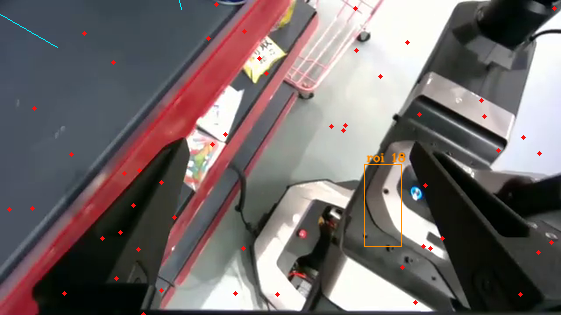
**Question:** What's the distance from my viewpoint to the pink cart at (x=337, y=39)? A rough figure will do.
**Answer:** Approx. 1.45m

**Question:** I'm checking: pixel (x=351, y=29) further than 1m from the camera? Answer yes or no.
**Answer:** Yes

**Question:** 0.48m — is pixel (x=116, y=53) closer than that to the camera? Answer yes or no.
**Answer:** Yes

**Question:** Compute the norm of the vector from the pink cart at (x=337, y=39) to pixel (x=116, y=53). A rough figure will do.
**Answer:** Approx. 1.39m

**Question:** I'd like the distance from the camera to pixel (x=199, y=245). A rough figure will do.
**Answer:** Approx. 1.03m

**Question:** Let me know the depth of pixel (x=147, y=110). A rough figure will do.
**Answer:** Approx. 0.23m

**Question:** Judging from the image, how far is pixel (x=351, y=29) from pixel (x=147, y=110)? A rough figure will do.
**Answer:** Approx. 1.48m

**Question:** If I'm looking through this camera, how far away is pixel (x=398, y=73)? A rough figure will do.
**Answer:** Approx. 1.57m

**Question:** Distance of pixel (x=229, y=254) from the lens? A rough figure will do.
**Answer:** Approx. 1.14m

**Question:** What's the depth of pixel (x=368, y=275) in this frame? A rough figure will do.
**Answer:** Approx. 0.31m

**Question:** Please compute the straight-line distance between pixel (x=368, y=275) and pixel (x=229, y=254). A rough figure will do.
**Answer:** Approx. 0.92m

